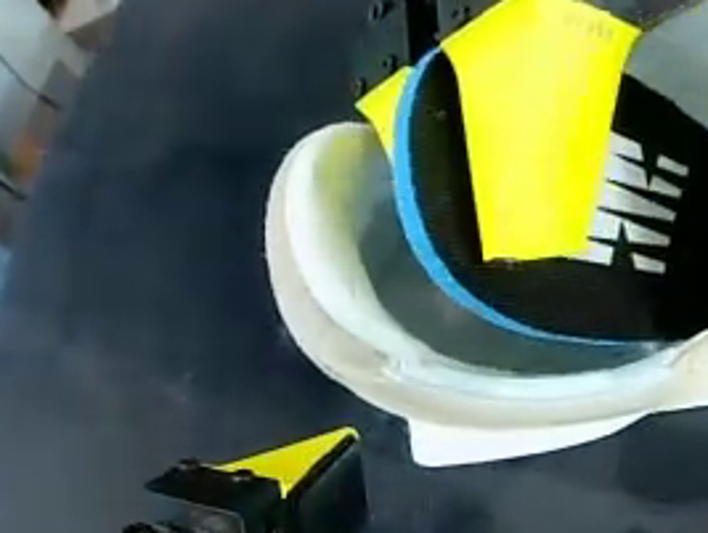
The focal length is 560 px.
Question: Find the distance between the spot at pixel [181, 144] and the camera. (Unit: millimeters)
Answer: 287 mm

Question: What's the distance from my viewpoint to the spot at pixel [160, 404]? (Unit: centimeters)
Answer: 24.2 cm

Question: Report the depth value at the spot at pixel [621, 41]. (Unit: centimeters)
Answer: 7.1 cm

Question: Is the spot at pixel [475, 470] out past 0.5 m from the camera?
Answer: No

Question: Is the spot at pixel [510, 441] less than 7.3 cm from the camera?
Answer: No

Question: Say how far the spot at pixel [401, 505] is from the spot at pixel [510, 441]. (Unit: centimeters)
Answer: 5.1 cm

